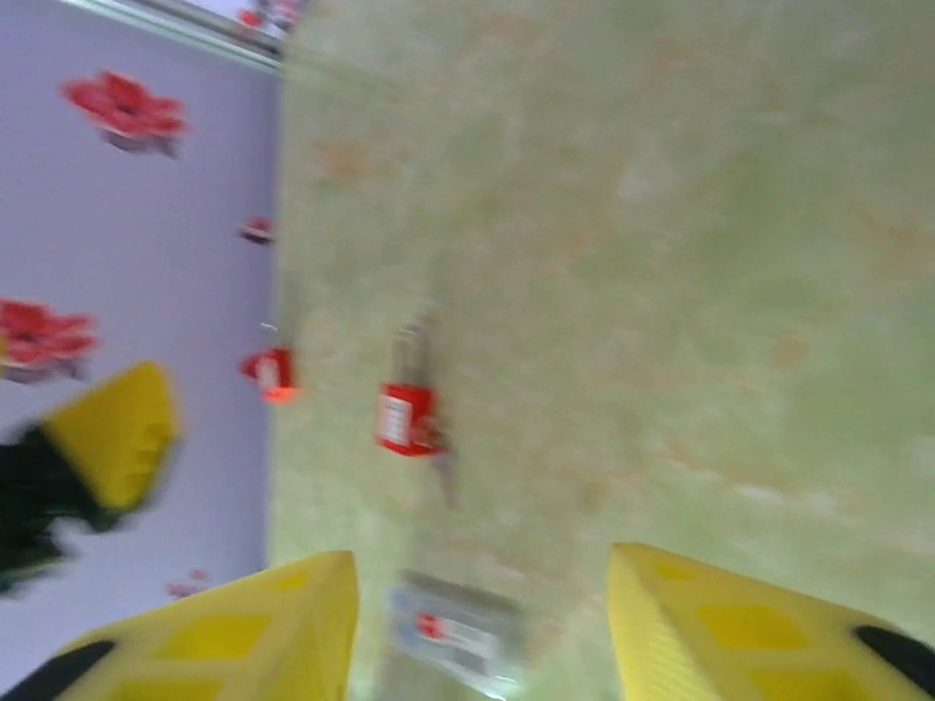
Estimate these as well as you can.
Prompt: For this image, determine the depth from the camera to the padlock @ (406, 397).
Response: 38.6 centimeters

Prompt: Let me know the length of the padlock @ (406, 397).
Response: 9.5 centimeters

